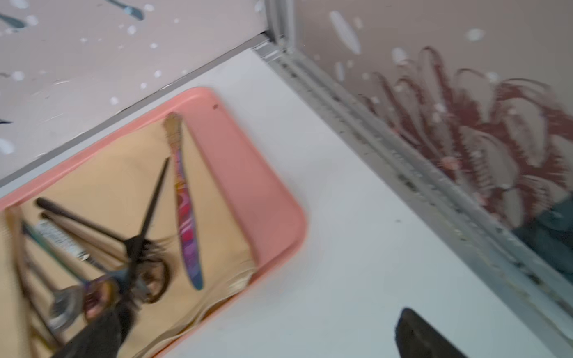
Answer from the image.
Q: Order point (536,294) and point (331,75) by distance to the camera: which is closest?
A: It's point (536,294).
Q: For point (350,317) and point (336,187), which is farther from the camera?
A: The more distant is point (336,187).
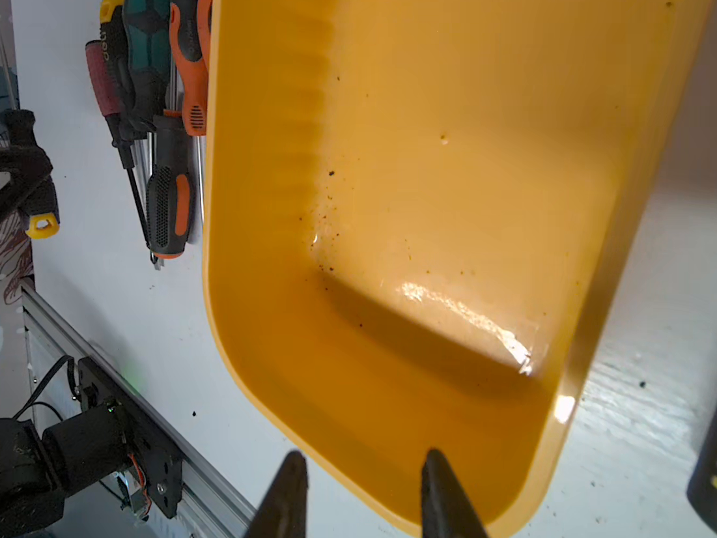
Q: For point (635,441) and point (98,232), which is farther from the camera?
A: The more distant is point (98,232).
